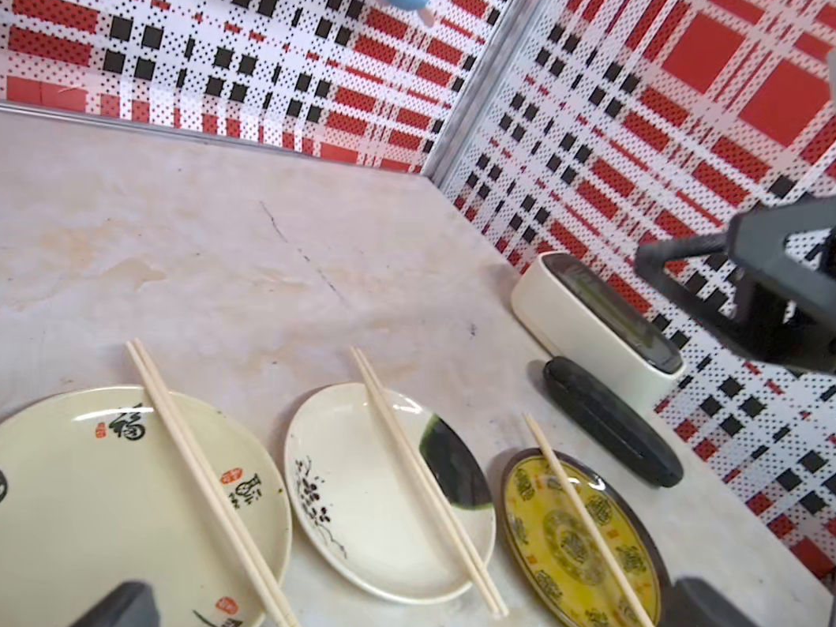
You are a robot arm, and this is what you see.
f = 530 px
(1) To put the cream plate seen at 70,507 where the yellow dish seen at 549,540 is, should it go right or left in the photo?
[1] right [2] left
Solution: [1] right
(2) After the gripper moves 15 centimetres in its pointing direction, are the fingertips beyond the point level with the yellow dish seen at 549,540?
[1] Yes [2] No
Solution: [2] No
